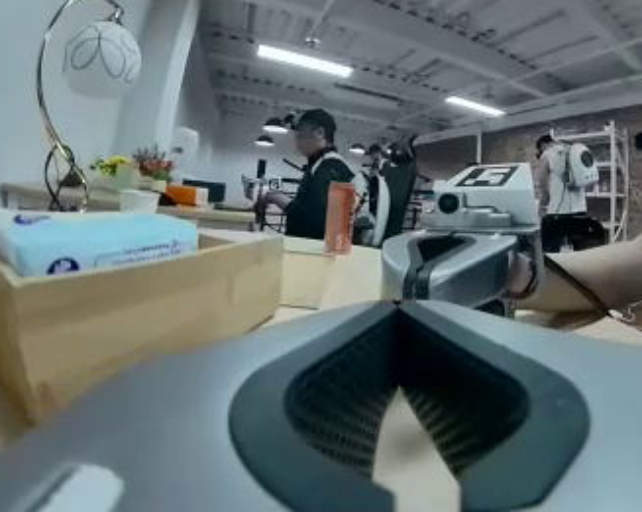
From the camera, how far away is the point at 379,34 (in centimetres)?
248.2

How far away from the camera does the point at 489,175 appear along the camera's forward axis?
236mm

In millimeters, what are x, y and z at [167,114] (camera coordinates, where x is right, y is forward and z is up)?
(-1339, 2247, 1091)

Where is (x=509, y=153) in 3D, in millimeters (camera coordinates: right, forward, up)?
(3061, 3991, 1540)

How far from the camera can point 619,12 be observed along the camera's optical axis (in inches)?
51.68

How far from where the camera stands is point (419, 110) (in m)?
4.315

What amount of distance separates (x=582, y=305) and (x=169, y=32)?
283.8cm

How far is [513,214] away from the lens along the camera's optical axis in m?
0.206

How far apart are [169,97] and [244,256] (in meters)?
2.601

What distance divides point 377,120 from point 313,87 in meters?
1.256

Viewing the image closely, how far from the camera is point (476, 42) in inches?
103.40

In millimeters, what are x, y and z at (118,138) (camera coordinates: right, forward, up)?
(-1602, 2041, 789)

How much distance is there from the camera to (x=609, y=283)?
9.87 inches

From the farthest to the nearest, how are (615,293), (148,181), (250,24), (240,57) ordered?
1. (240,57)
2. (250,24)
3. (148,181)
4. (615,293)

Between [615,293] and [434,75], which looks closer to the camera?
[615,293]

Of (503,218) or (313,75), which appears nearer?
(503,218)

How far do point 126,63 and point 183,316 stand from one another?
450 millimetres

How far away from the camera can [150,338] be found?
183 millimetres

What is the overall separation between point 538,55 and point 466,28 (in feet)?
3.923

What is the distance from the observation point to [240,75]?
14.244 feet

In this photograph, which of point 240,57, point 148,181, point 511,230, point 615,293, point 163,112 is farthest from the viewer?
point 240,57

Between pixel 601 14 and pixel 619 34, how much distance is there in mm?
454

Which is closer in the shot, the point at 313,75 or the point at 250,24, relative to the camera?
the point at 250,24
